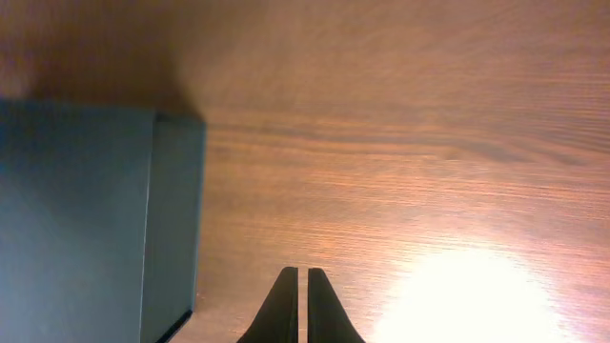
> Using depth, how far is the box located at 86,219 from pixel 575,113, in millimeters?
378 mm
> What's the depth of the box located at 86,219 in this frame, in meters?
0.21 m
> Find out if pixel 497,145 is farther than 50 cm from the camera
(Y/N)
N
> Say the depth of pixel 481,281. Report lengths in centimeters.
26 cm
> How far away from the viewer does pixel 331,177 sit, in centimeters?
27 cm
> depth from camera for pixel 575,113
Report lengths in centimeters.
25 cm
